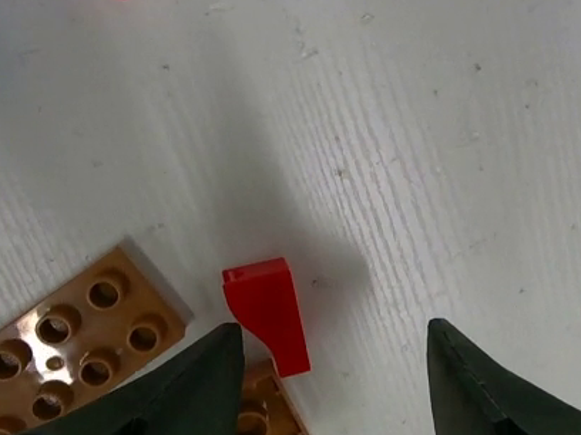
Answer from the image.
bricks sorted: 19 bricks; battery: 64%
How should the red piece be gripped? Close the fingers gently on its opposite sides, keeping clear of the pieces nearby.
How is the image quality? The image is rather soft and grainy, with dim, uneven lighting.
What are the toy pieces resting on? a pale surface with a wood-like grain
please estimate depth for the red slope @ (269, 317)
Reply in plain English. The red slope @ (269, 317) sits 159 mm from the camera.
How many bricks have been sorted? 19 bricks have been sorted.
The point at (390, 140): less than 100 mm from camera? Return a boolean. False
How far is the brown plate @ (53, 343) located from the red slope @ (269, 317)? Reply in plain English. From the brown plate @ (53, 343) to the red slope @ (269, 317) it is 57 mm.
